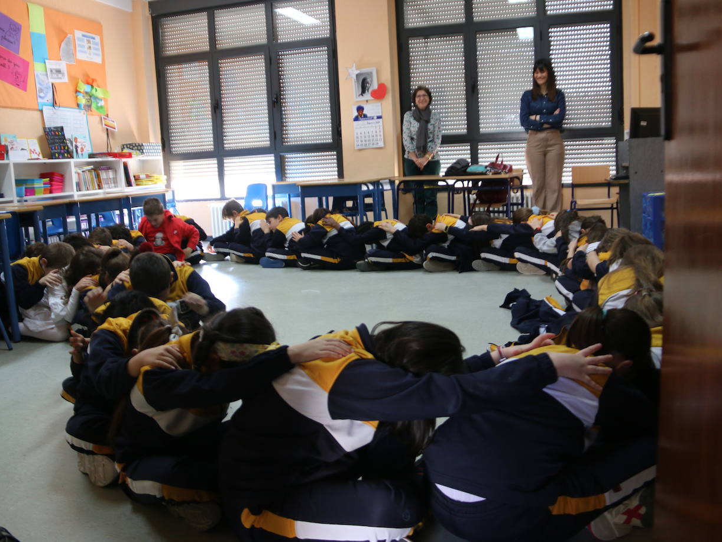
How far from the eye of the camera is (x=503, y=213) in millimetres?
7464

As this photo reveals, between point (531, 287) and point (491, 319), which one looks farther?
point (531, 287)

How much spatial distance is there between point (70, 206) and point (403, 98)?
4.05 meters

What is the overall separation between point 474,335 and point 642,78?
496cm

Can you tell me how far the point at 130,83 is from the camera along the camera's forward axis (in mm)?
8494

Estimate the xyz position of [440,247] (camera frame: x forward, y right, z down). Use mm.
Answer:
(5286, 634, -185)

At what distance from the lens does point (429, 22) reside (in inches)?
300

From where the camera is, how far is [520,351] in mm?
1622

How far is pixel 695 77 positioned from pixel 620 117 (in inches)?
277

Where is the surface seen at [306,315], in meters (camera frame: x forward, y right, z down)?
(3.92, -0.32, 0.26)

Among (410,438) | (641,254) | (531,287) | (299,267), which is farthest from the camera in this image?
(299,267)

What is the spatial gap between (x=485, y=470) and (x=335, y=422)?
0.33m

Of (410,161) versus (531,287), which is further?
(410,161)

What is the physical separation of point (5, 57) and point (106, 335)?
19.2 ft

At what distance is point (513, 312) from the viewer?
140 inches

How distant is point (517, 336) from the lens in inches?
127

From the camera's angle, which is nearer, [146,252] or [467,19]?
[146,252]

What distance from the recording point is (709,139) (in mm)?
795

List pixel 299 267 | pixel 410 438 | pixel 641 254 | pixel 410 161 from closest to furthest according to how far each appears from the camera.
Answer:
pixel 410 438
pixel 641 254
pixel 299 267
pixel 410 161

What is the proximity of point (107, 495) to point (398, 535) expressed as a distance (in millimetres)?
891

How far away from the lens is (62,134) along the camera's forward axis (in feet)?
23.0

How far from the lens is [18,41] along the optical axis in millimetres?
6711

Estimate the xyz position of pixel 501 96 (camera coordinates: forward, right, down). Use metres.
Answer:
(7.56, 1.59, -1.98)
